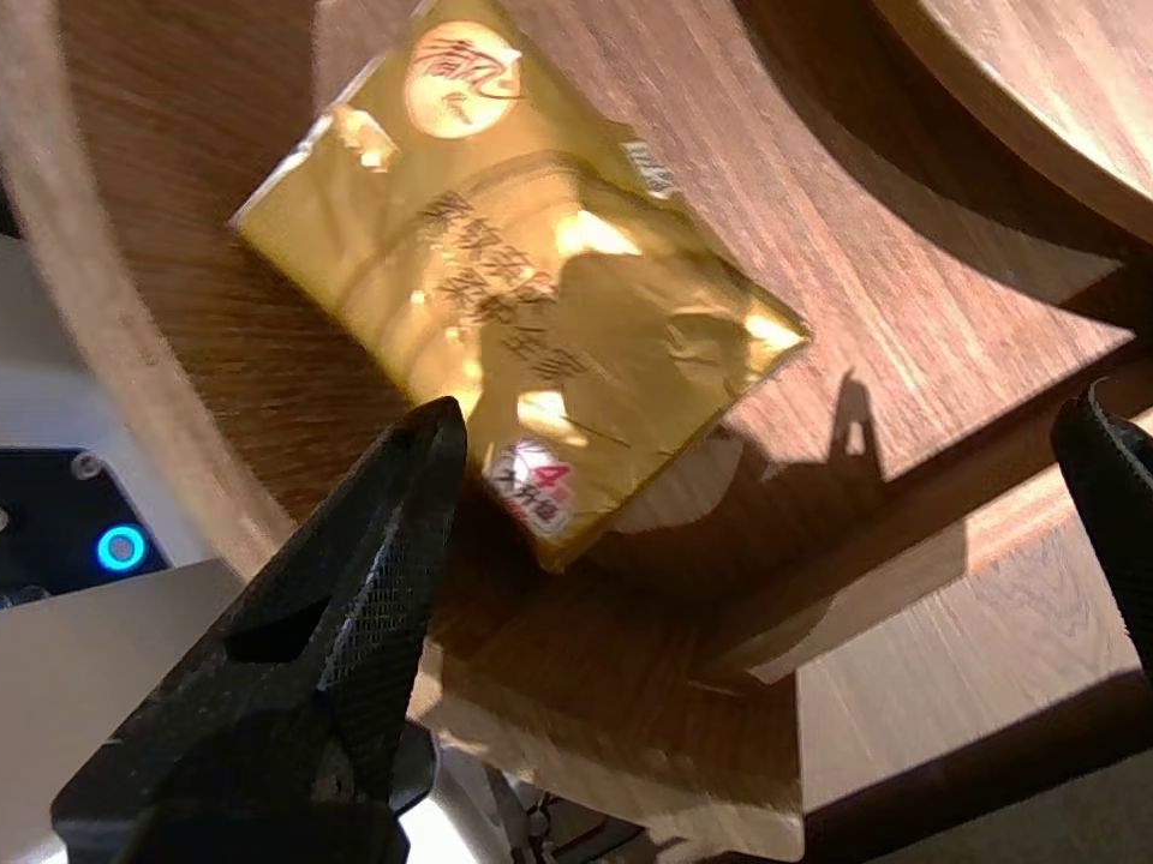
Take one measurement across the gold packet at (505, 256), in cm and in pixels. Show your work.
True span ≈ 12.9 cm
Endpoints: (350, 86), (681, 450)
Span in pixels = √((681 - 350)² + (450 - 86)²) = 492 px
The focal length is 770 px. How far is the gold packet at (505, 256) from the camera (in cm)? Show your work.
Distance = focal length × true span / span in pixels = 770 × 12.9 / 492 = 20.2 cm
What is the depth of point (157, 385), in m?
0.182
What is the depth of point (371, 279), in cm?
20.2
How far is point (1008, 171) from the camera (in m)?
0.239
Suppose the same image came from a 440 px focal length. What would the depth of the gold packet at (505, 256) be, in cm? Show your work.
Distance = focal length × true span / span in pixels = 440 × 12.9 / 492 = 11.5 cm
